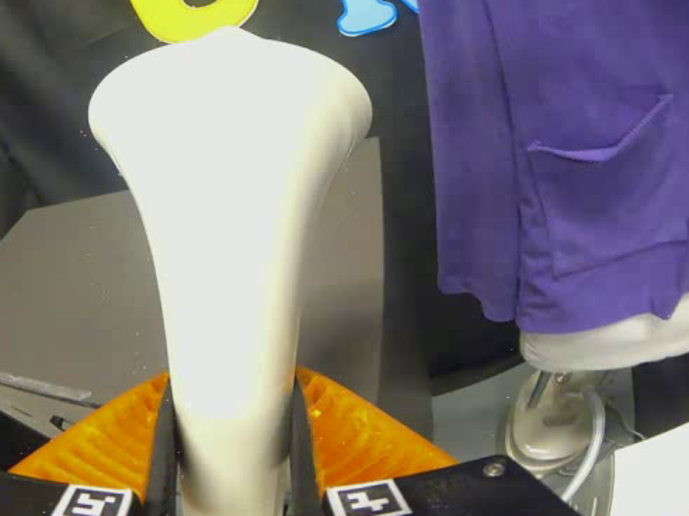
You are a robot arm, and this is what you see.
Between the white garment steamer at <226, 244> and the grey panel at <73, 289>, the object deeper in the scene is the grey panel.
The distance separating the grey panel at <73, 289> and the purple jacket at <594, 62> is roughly fifty-one centimetres.
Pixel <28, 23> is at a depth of seventy centimetres.
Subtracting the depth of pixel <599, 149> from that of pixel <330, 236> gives eight centimetres.
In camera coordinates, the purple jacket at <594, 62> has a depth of twenty-five centimetres.
